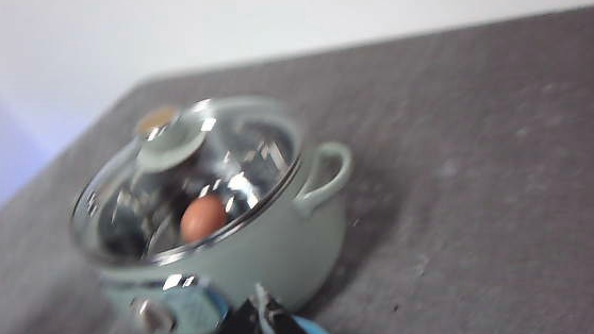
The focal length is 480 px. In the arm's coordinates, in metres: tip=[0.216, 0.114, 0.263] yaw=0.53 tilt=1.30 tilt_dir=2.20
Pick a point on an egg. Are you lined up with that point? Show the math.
Egg: pixel (202, 219)
Going straight down, the gripper lands: below the image
Offset right in the image ≈ -0.116 m
Offset up in the image ≈ 0.281 m
Image right, in the arm's axes = (cos(yaw), sin(yaw)) = (cos(0.53), sin(0.53)) = (0.863, 0.506)
Image up, in the arm's axes = (-sin(yaw), cos(yaw)) = (-0.506, 0.863)
Move = offset right * image right + offset up * image up = -0.116 * (0.863, 0.506) + 0.281 * (-0.506, 0.863) = (-0.242, 0.184) m
Target = tip + move = (0.216, 0.114) + (-0.242, 0.184) = (-0.026, 0.298) m
Distance to move = sqrt((-0.242)^2 + 0.184^2) = 0.304 m
Lined up (within 0.02 m)? 0.304 >= 0.02, so no
